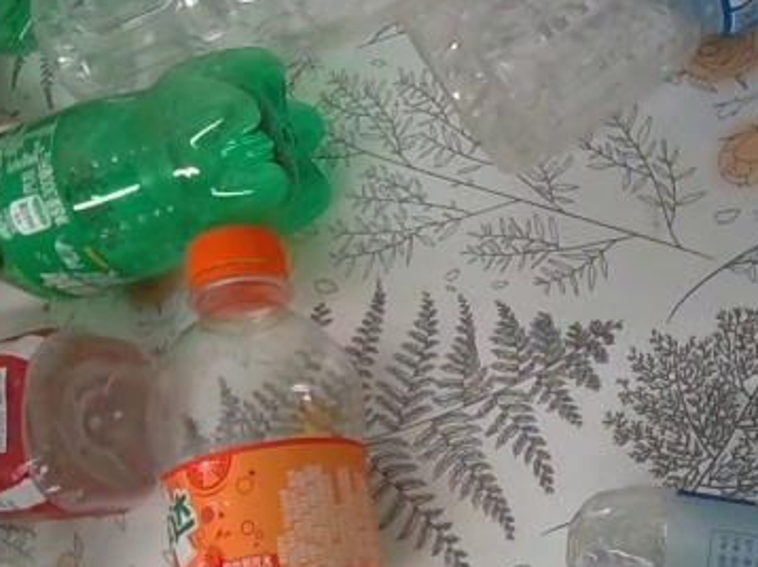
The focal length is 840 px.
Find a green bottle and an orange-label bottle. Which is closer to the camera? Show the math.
Green bottle: at (87, 199), depth: about 25.5 cm
Orange-label bottle: at (272, 523), depth: about 21.2 cm
Depths: 21.2 < 25.5
Answer: orange-label bottle
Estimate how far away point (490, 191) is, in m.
0.273
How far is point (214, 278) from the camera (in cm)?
25.0
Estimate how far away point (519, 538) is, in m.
0.245
